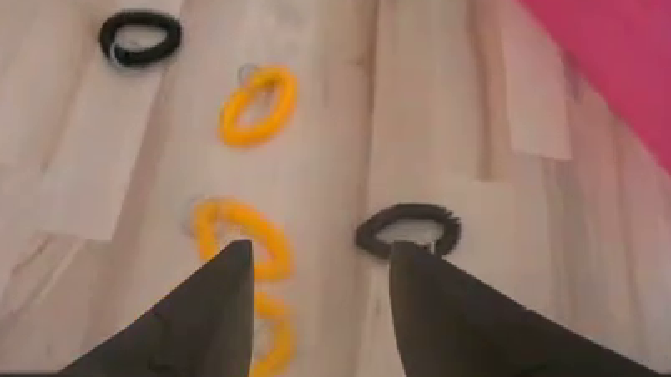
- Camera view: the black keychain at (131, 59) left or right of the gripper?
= left
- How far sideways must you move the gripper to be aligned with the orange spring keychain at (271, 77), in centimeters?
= 1.4 to the left
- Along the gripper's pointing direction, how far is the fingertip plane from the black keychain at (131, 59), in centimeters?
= 25.3
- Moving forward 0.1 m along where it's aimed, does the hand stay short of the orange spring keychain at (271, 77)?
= Yep
